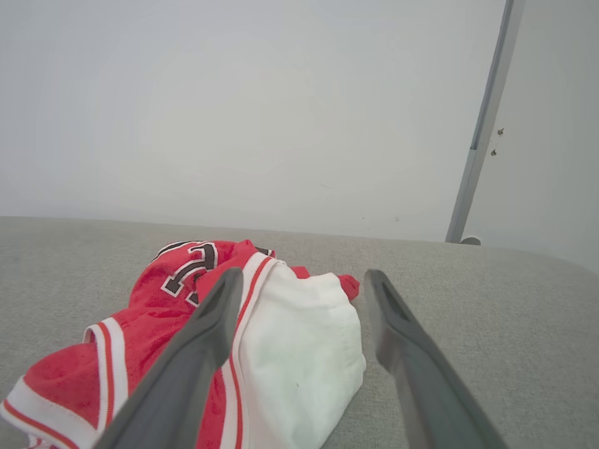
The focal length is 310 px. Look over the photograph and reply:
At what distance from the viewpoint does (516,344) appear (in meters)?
0.26

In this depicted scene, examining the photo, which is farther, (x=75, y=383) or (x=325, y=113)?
(x=325, y=113)

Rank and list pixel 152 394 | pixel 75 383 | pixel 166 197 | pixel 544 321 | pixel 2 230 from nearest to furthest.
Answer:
pixel 152 394 → pixel 75 383 → pixel 544 321 → pixel 2 230 → pixel 166 197

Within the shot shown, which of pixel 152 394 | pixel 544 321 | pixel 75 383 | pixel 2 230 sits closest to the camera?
pixel 152 394

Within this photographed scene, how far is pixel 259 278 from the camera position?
0.641 ft

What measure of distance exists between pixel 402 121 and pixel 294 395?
0.46 metres

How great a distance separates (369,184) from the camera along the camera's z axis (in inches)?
21.96

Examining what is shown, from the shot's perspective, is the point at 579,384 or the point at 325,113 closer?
the point at 579,384

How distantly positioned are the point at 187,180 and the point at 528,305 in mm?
557

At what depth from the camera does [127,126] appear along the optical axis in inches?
21.55

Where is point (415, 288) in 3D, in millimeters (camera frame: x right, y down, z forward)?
(122, 67, 321)

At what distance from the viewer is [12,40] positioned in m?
0.49

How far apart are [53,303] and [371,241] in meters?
0.37

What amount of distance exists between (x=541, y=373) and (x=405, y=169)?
37.5cm

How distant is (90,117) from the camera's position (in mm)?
543

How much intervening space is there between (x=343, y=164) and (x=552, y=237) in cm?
45.6

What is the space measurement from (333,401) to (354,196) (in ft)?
1.39

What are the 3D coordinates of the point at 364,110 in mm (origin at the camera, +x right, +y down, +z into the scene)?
(106, -188, 500)

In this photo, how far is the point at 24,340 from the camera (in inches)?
10.21

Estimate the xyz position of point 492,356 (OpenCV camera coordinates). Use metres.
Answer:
(0.156, 0.107, 0.245)

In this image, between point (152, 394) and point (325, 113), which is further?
point (325, 113)

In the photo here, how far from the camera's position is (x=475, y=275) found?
346 mm

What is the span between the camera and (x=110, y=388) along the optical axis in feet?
0.57
